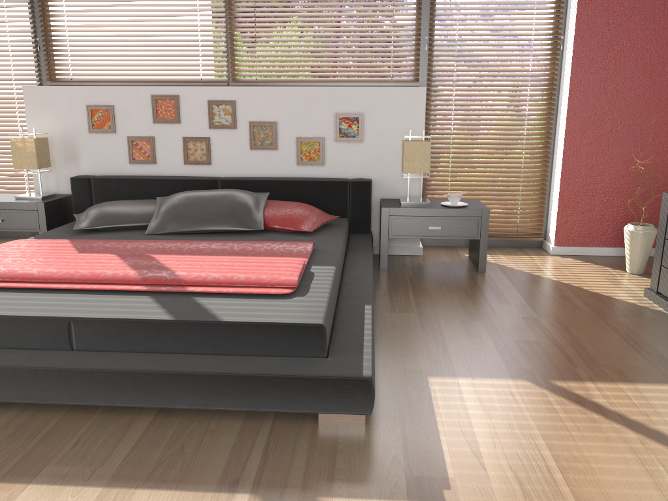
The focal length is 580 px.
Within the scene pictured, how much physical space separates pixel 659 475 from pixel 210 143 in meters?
3.42

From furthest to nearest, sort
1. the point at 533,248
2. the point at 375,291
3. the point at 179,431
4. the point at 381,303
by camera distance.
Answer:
the point at 533,248 → the point at 375,291 → the point at 381,303 → the point at 179,431

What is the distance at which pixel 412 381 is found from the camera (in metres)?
2.28

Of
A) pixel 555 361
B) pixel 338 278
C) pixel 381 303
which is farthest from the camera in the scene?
pixel 381 303

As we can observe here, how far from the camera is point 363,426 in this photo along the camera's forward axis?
1.95m

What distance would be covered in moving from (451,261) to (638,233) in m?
1.20

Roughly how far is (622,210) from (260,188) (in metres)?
2.62

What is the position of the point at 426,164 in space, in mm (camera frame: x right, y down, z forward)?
(616, -573, 3835)

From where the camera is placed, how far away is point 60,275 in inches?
96.2

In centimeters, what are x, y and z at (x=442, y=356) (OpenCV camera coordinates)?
(47, 46, 251)

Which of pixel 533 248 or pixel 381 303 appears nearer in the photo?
pixel 381 303

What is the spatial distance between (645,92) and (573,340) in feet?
7.48

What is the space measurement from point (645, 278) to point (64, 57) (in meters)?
4.45

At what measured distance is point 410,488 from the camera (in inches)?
64.2

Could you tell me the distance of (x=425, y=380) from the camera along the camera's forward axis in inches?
90.1

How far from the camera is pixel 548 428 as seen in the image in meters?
1.94

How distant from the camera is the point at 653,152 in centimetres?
411

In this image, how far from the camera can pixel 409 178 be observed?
395 cm

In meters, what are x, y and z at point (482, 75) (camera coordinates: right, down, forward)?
(1.08, -1.27, 4.22)

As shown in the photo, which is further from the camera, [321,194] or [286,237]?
[321,194]

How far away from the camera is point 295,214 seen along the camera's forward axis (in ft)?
11.7

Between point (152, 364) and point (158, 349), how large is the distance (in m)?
0.10

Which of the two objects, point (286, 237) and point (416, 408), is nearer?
point (416, 408)
